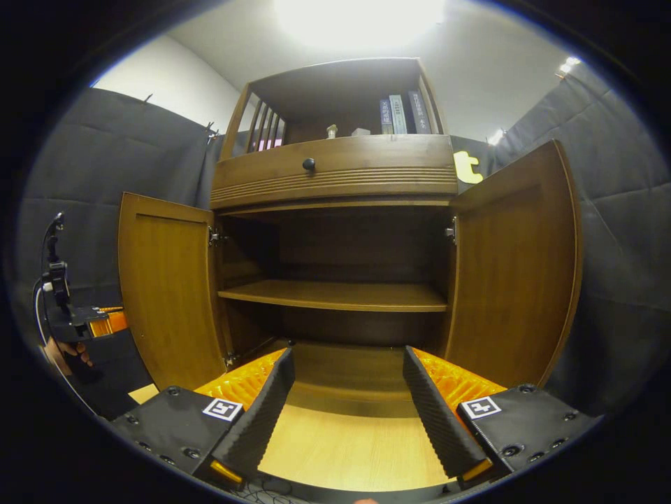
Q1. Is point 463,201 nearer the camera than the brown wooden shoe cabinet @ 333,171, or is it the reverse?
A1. Point 463,201

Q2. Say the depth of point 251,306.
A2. 67.0 cm

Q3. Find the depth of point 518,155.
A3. 81.2 cm

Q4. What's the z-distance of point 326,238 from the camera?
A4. 82.6 cm

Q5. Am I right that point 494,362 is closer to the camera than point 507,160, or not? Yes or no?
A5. Yes

